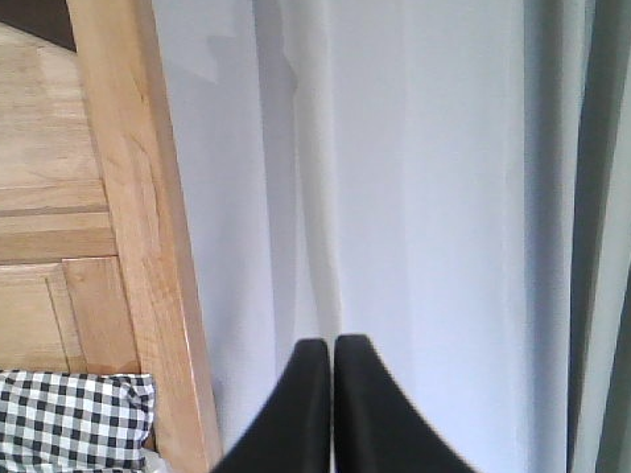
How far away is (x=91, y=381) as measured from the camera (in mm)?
742

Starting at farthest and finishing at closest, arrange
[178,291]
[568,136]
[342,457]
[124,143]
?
1. [568,136]
2. [178,291]
3. [124,143]
4. [342,457]

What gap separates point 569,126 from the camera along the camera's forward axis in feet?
2.57

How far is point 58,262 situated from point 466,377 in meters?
0.49

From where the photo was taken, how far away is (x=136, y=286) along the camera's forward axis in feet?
2.30

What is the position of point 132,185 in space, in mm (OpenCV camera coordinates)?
(-182, -51, 658)

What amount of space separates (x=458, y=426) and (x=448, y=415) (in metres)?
0.02

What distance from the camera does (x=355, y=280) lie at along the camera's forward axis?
75.5 cm

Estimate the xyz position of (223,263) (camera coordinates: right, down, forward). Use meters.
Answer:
(-0.114, 0.034, 0.825)

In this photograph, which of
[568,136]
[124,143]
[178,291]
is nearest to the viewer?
[124,143]

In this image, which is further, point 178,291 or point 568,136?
point 568,136

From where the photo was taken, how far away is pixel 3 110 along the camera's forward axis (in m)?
0.65

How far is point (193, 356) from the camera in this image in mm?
741

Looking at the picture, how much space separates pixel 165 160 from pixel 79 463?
13.01 inches

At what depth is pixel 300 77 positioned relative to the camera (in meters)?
0.72

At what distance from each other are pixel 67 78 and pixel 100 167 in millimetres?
89

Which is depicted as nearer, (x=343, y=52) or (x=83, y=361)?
(x=343, y=52)

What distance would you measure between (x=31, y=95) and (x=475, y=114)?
461 mm

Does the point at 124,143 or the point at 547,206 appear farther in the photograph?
the point at 547,206

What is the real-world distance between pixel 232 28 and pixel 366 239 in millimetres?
282

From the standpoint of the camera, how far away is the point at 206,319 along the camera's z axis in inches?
32.70

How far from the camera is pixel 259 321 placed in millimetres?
842

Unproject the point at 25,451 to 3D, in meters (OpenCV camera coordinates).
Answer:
(-0.301, 0.223, 0.702)
